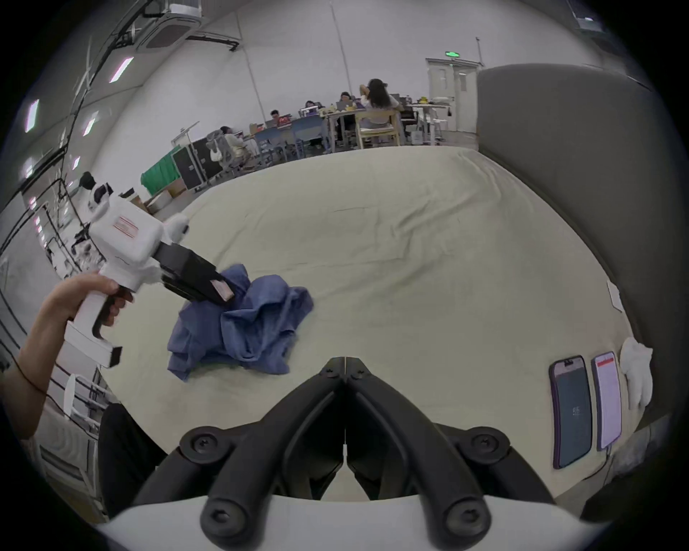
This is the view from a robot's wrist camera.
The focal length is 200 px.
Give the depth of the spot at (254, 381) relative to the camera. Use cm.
25.8 centimeters
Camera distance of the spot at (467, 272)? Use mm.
324 millimeters
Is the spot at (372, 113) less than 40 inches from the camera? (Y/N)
N
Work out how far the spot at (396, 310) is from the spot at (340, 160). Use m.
0.935 meters
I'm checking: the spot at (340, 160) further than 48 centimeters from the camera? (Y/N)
Y
